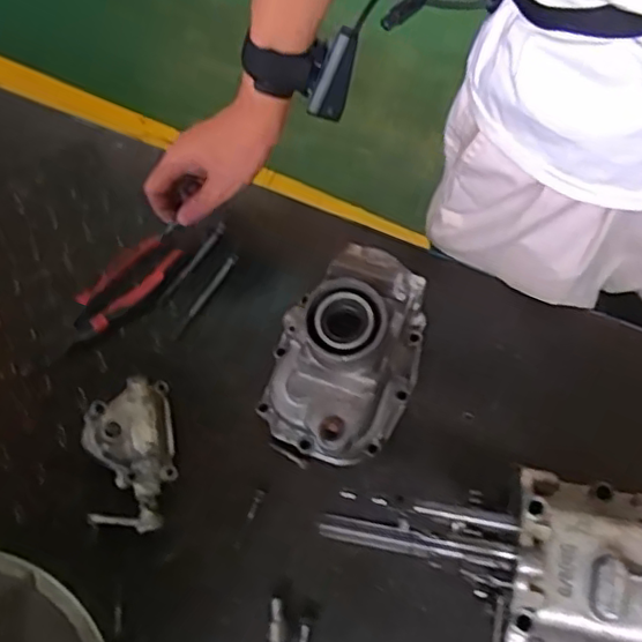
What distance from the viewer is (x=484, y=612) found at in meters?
0.579

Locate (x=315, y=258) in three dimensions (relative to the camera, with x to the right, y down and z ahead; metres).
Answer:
(-0.005, -0.065, 0.695)

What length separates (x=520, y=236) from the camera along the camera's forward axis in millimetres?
530

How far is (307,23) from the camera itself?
19.62 inches

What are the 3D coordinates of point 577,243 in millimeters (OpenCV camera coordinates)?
(194, -59, 506)

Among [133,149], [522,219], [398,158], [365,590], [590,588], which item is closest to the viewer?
[590,588]

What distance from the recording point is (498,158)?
0.470m

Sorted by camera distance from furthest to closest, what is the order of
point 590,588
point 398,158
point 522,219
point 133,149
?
point 398,158
point 133,149
point 522,219
point 590,588

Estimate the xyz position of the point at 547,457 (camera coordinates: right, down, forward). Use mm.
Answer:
(198, 119, 585)

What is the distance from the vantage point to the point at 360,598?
1.942 feet

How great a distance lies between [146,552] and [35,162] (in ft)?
1.433

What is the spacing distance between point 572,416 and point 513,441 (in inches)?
2.20

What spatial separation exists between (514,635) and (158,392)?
36.1cm

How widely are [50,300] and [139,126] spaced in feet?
3.285

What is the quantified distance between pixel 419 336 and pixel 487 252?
0.338 ft

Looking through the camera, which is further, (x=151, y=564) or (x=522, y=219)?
(x=151, y=564)

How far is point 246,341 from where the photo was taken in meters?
0.669

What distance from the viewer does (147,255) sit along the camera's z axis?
0.673 metres

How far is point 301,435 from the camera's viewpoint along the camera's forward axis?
1.992 feet

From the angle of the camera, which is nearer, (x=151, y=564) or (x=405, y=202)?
(x=151, y=564)

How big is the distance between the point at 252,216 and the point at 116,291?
155mm

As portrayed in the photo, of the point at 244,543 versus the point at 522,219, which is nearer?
the point at 522,219

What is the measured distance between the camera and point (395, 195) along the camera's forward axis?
1.486 m
